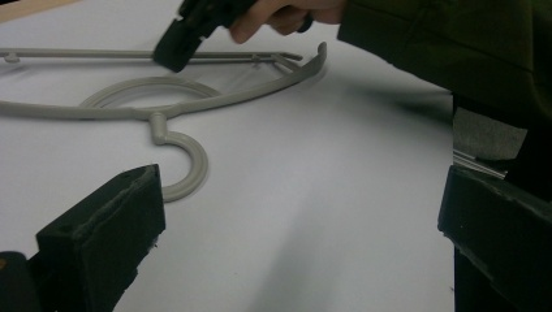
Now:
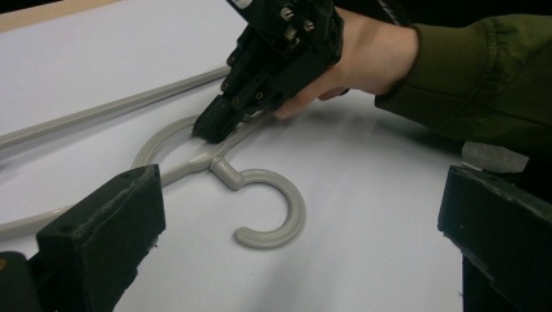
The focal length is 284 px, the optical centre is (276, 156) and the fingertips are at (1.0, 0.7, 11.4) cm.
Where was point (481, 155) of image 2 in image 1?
[472, 143]
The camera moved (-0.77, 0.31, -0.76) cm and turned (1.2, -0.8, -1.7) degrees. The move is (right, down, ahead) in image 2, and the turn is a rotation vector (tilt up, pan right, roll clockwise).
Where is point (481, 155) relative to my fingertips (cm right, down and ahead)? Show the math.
In image 1: (472, 143)
Lens distortion: small
With the camera's turn undone = (472, 143) rotated by (-1.2, 0.8, 1.7) degrees = (478, 155)
Shift in x = 478 - 481 = -3 px, too small to triangulate
Estimated depth ≈ 29.0 cm
Right of the camera ≈ 21.2 cm
Down from the camera ≈ -0.1 cm
Offset = (right, down, depth) - fingertips = (21.2, -0.1, 29.0) - (1.0, 0.7, 11.4) = (20.2, -0.8, 17.6) cm
If I closed now, would that point be between the fingertips? no
